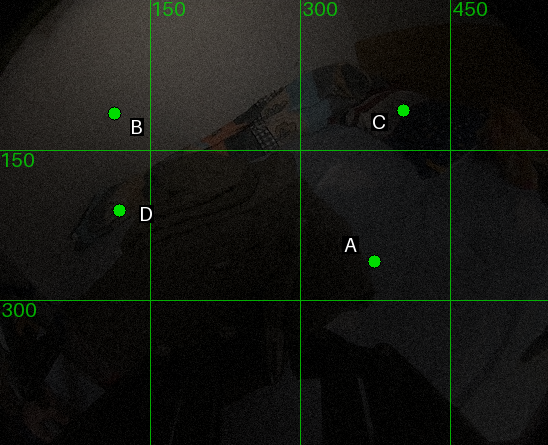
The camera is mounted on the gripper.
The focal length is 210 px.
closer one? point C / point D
point C
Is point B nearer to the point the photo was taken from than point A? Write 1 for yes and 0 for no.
0
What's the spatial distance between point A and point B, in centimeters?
about 155.5 cm
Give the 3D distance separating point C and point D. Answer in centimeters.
about 120.2 cm
